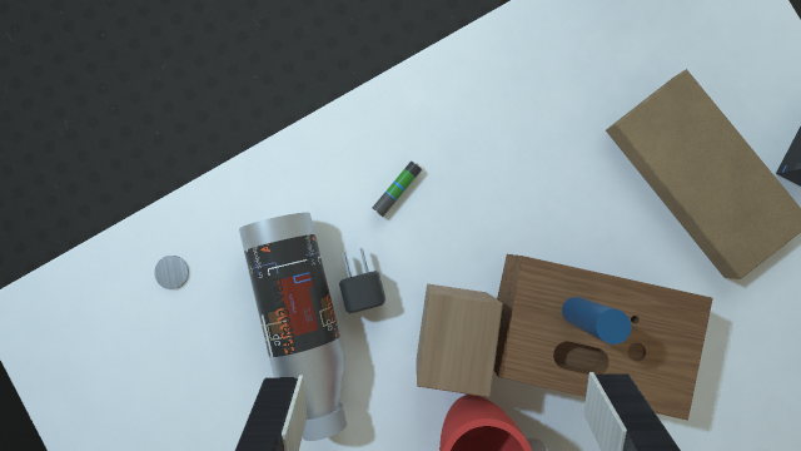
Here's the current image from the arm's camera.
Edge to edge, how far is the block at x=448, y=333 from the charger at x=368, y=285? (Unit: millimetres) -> 27 mm.
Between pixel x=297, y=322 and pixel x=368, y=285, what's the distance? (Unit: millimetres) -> 53 mm.
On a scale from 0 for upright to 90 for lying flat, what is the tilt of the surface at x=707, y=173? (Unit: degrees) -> 90°.
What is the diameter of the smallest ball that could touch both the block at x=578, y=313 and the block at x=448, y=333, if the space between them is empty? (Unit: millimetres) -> 5 mm.
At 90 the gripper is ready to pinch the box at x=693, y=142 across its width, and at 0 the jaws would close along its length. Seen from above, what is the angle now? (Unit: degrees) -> 53°.
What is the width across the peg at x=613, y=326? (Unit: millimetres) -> 17 mm.
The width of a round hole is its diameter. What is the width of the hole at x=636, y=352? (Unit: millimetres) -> 11 mm.
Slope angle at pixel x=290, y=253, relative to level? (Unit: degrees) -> 26°.
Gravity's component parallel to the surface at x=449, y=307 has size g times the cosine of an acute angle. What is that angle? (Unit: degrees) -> 90°.
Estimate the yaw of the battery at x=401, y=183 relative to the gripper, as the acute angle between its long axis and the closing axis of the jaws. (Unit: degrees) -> 50°.
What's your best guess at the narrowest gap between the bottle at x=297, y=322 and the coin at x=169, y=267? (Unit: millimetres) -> 55 mm.
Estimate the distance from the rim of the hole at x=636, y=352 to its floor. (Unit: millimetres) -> 4 mm.
